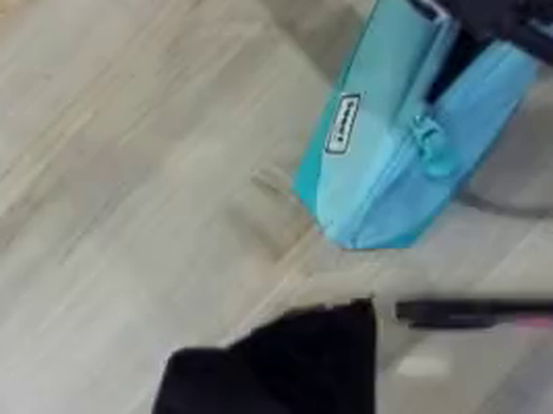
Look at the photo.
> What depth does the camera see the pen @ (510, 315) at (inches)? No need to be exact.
16
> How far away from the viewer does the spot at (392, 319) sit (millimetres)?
416
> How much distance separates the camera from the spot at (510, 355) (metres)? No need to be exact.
0.40
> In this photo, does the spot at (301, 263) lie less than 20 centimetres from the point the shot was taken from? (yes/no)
No
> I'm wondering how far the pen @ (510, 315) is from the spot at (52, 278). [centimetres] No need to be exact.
26
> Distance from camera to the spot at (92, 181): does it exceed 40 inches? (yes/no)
No
